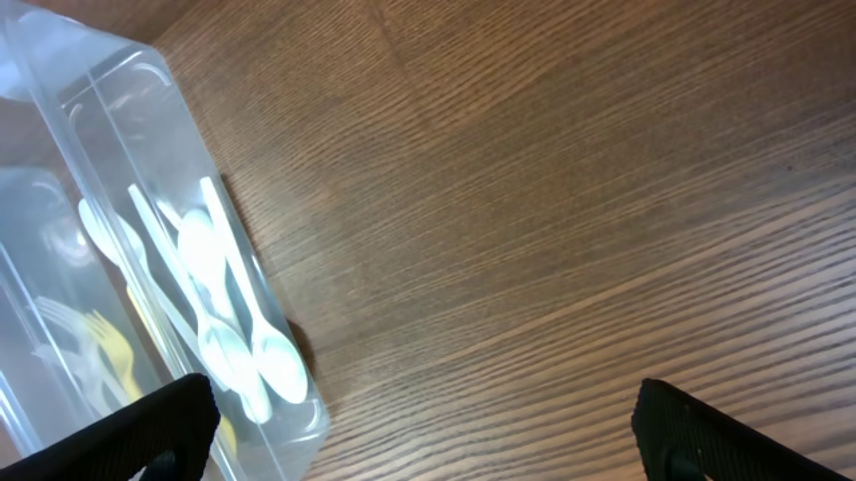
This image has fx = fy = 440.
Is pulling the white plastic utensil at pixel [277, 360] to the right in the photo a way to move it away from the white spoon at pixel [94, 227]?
Yes.
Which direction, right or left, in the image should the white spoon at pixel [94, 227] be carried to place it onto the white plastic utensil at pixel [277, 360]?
Right.
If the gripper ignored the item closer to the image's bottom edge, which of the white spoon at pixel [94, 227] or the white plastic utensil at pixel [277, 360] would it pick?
The white spoon.
